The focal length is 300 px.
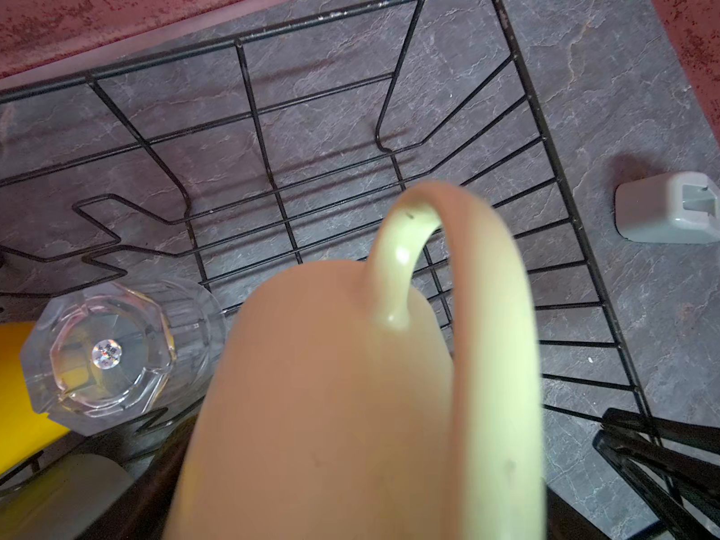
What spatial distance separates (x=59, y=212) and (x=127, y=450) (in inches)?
7.53

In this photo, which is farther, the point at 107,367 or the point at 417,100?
the point at 417,100

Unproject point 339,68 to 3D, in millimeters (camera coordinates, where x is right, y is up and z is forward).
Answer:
(-22, 185, 296)

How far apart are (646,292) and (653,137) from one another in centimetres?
16.7

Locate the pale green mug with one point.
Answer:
(348, 397)

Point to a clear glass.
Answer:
[111,350]

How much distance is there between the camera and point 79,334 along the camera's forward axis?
134 mm

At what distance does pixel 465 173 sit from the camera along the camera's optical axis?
0.318m

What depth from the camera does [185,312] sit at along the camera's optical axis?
0.559ft

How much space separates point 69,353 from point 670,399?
52.0 centimetres

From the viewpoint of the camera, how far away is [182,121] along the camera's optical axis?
25.8cm

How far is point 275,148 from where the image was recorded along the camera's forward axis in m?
0.276

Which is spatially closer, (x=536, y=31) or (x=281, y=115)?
(x=281, y=115)

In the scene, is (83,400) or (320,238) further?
(320,238)

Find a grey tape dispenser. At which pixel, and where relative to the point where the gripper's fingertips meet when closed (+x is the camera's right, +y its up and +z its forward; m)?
(676, 210), offset (0.301, 0.102, 0.214)

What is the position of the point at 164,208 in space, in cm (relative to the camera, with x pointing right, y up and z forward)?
(-17.1, 5.0, 24.9)

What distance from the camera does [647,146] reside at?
0.372 meters

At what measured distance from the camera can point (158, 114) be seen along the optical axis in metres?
0.254

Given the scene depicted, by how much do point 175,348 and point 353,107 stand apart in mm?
254

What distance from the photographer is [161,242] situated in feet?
0.809
